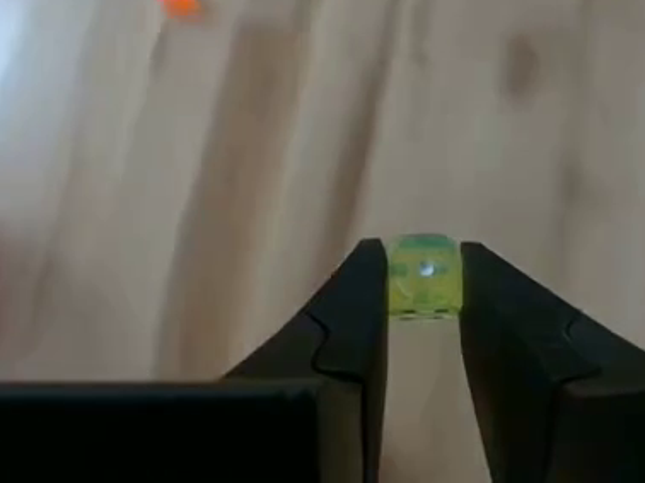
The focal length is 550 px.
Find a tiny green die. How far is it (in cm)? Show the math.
Pixel: (420, 279)
Edge pixels: (422, 234), (426, 317)
Span in pixels = √((426 - 422)² + (317 - 234)²) = 83 px
Real span ≈ 1.5 cm
Distance = focal length · real span / span in pixels = 550 · 1.5 / 83 = 9.9 cm
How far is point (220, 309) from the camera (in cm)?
27.2
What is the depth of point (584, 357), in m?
0.063
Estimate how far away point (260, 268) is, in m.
0.275
